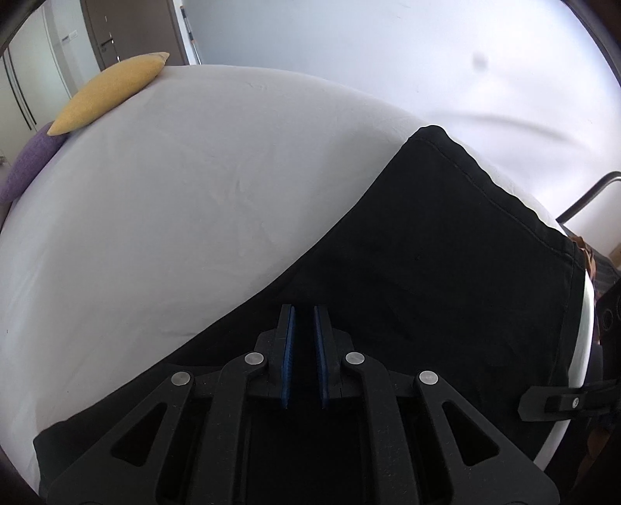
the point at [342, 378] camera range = 3 inches
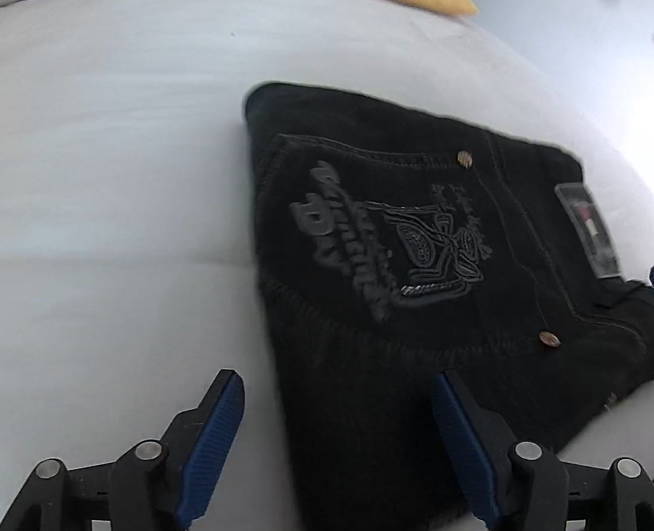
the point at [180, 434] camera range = 3 inches
